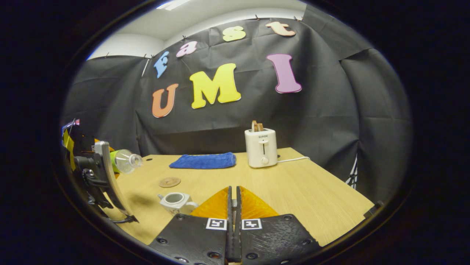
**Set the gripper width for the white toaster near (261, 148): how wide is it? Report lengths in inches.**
4.9 inches.

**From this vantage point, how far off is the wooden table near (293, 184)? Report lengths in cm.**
28.9 centimetres.

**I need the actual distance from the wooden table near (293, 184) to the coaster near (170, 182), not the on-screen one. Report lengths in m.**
0.429 metres.

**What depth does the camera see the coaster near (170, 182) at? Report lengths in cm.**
36.0 centimetres.

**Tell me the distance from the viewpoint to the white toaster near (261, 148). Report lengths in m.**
0.452 metres.

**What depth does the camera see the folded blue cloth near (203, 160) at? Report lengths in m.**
0.574 metres.

